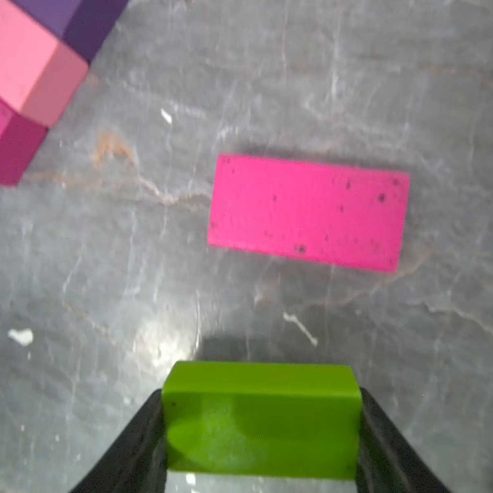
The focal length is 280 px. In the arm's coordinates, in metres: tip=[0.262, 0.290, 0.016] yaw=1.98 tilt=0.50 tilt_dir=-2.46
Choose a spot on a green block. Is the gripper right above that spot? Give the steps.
Green block: pixel (262, 418)
Where the gripper would land: (261, 402)
Error right in the picture: about 0.002 m
Error up in the picture: about 0.002 m
Picture right, in the arm's axes = (cos(yaw), sin(yaw)) = (cos(1.98), sin(1.98)) = (-0.398, 0.917)
Picture up, in the arm's axes = (-sin(yaw), cos(yaw)) = (-0.917, -0.398)
Move = error right * picture right + error up * picture up = 0.002 * (-0.398, 0.917) + 0.002 * (-0.917, -0.398) = (-0.003, 0.001) m
New position = tip + move = (0.262, 0.290) + (-0.003, 0.001) = (0.259, 0.291) m
Distance to move = sqrt((-0.003)^2 + 0.001^2) = 0.003 m
Lined up (within 0.02 m)? 0.003 < 0.02, so yes
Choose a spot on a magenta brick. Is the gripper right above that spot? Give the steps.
Magenta brick: pixel (309, 213)
Where the gripper would land: (261, 402)
Error right in the picture: about 0.015 m
Error up in the picture: about 0.061 m
Picture right, in the arm's axes = (cos(yaw), sin(yaw)) = (cos(1.98), sin(1.98)) = (-0.398, 0.917)
Picture up, in the arm's axes = (-sin(yaw), cos(yaw)) = (-0.917, -0.398)
Move = error right * picture right + error up * picture up = 0.015 * (-0.398, 0.917) + 0.061 * (-0.917, -0.398) = (-0.062, -0.011) m
New position = tip + move = (0.262, 0.290) + (-0.062, -0.011) = (0.200, 0.279) m
Distance to move = sqrt((-0.062)^2 + (-0.011)^2) = 0.063 m
Lined up (within 0.02 m)? 0.063 >= 0.02, so no
